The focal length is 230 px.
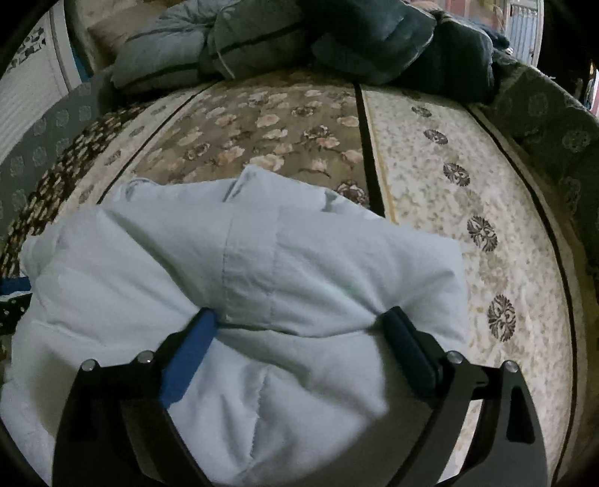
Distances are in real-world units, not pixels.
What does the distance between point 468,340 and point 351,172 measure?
215mm

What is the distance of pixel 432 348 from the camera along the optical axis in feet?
0.248

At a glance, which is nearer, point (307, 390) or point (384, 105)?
point (307, 390)

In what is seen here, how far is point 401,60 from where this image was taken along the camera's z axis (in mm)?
357

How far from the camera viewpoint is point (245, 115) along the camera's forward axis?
34.8 cm

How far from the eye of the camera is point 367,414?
79mm

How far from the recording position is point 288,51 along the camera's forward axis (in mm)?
475

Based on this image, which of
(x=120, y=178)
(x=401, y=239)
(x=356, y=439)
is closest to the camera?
(x=356, y=439)

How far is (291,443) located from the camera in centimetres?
7.5

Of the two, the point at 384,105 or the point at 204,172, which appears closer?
the point at 204,172

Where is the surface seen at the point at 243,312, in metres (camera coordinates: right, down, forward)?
(-0.027, 0.033, 0.108)

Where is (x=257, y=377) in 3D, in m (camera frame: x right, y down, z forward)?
(-0.020, 0.064, 0.099)

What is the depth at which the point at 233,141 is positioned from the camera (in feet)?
0.980

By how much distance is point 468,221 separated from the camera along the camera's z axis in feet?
0.702

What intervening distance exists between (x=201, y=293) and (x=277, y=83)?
527 millimetres

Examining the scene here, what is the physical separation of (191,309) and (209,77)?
0.737 meters

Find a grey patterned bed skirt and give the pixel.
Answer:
(554,124)

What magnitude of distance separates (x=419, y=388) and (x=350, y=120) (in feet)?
1.194
